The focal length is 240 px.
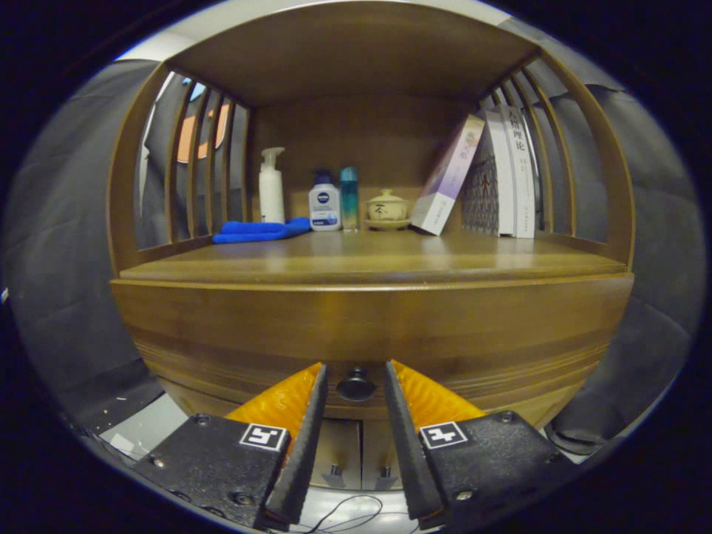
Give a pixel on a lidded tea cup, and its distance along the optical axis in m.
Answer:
[387,209], 0.395 m

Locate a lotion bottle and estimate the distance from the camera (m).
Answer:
[324, 202], 0.444 m

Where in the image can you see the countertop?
[371,259]

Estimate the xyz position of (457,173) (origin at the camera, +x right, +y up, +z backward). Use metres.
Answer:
(0.140, 0.149, -0.287)

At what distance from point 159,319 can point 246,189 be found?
41.5 centimetres

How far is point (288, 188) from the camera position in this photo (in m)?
0.480

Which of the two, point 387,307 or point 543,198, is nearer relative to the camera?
point 387,307

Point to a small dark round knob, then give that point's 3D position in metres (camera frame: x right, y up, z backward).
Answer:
[357, 386], at (0.001, -0.081, -0.124)

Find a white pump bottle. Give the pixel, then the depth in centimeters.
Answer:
(271, 185), 40.7 centimeters

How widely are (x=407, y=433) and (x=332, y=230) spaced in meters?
0.428

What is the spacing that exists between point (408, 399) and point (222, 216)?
1.470 feet

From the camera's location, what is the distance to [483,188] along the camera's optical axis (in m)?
0.324

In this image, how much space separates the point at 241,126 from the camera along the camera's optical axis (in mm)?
412

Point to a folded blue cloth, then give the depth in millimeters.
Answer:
[261, 231], 351 millimeters

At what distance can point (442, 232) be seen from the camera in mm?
367

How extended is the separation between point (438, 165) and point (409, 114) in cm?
18.8

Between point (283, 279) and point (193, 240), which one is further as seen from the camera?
point (193, 240)

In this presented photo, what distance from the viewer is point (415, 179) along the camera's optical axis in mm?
448

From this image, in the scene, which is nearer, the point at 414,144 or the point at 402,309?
the point at 402,309

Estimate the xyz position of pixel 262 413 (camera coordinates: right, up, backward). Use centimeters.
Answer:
(-4.1, -7.4, -8.0)

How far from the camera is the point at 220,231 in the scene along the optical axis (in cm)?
38.8

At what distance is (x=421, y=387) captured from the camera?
102 mm

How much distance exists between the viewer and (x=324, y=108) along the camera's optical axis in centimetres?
41.7
